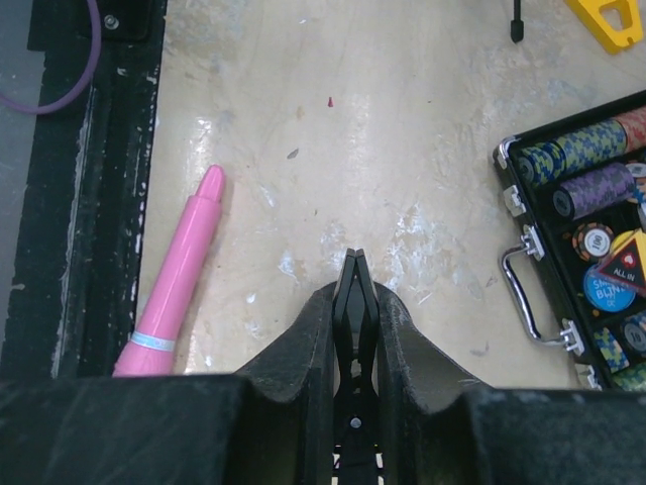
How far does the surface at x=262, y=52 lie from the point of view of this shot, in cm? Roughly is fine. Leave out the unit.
47
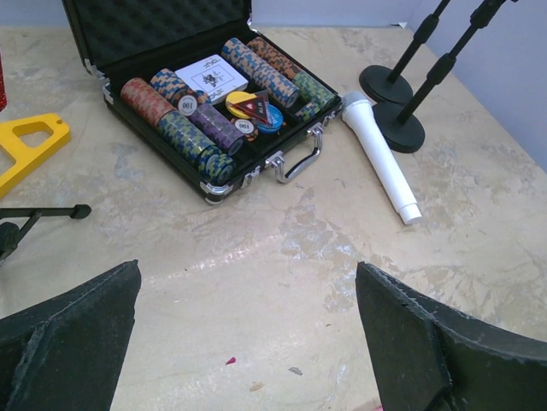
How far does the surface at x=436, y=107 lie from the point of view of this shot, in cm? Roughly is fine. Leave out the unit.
74
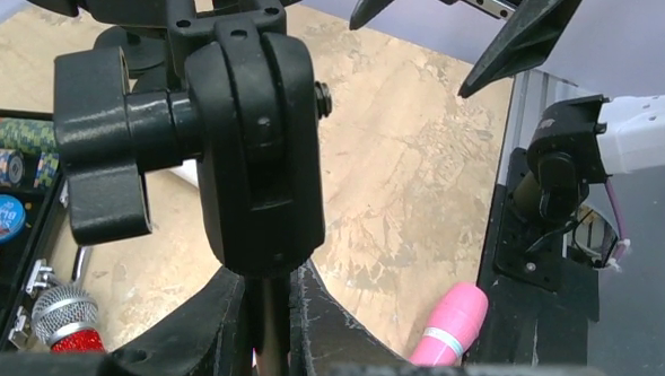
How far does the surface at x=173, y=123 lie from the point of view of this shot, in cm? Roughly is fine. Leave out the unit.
9
